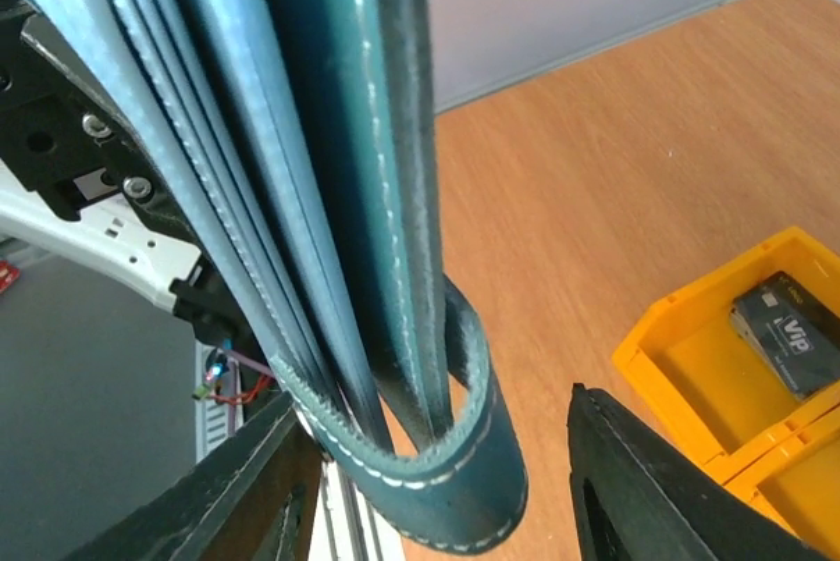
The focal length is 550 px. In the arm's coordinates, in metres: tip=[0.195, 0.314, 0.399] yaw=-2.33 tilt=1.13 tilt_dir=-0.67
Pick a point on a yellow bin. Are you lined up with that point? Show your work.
Yellow bin: at (668, 358)
Where the gripper would land if lowered vertically: (444, 416)
Gap right in the picture ≈ 0.123 m
Gap up in the picture ≈ 0.172 m
Picture right, in the arm's axes = (cos(yaw), sin(yaw)) = (cos(-2.33), sin(-2.33)) = (-0.688, -0.725)
Picture up, in the arm's axes = (-sin(yaw), cos(yaw)) = (0.725, -0.688)
Move = gap right × picture right + gap up × picture up = 0.123 × (-0.688, -0.725) + 0.172 × (0.725, -0.688) = (0.040, -0.208) m
Target = tip + move = (0.195, 0.314) + (0.040, -0.208) = (0.235, 0.106) m
Distance to move = √(0.040² + (-0.208)²) = 0.212 m
Lined up (within 0.02 m)? 0.212 ≥ 0.02, so no
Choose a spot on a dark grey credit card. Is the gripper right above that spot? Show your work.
Dark grey credit card: at (804, 332)
Where the gripper would land if lowered vertically: (444, 416)
Gap right in the picture ≈ 0.222 m
Gap up in the picture ≈ 0.167 m
Picture right, in the arm's axes = (cos(yaw), sin(yaw)) = (cos(-2.33), sin(-2.33)) = (-0.688, -0.725)
Picture up, in the arm's axes = (-sin(yaw), cos(yaw)) = (0.725, -0.688)
Move = gap right × picture right + gap up × picture up = 0.222 × (-0.688, -0.725) + 0.167 × (0.725, -0.688) = (-0.032, -0.276) m
Target = tip + move = (0.195, 0.314) + (-0.032, -0.276) = (0.163, 0.038) m
Distance to move = √((-0.032)² + (-0.276)²) = 0.278 m
Lined up (within 0.02 m)? 0.278 ≥ 0.02, so no
